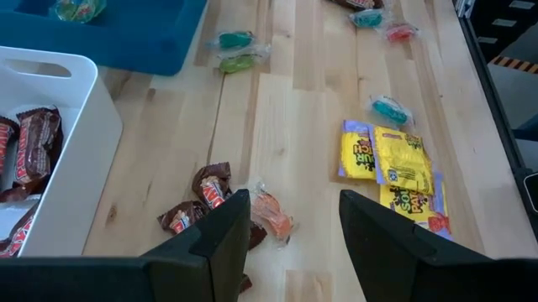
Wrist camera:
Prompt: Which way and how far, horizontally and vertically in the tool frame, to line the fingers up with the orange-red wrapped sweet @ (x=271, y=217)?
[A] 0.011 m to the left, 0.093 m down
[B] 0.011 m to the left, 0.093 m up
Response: A

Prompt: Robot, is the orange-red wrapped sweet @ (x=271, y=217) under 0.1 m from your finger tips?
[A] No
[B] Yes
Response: A

